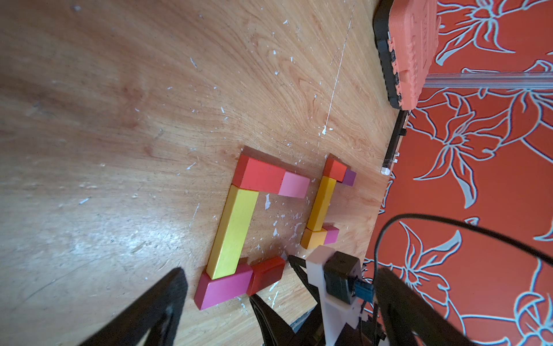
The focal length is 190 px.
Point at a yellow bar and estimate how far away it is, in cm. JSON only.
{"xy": [234, 231], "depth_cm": 19.8}
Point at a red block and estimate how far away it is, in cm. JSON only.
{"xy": [259, 176], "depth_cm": 20.5}
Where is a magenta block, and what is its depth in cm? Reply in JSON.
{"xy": [223, 287], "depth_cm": 20.5}
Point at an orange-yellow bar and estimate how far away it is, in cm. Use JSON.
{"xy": [321, 203], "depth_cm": 32.9}
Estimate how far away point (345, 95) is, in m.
0.324
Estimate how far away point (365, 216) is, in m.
0.596
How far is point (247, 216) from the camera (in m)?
0.206
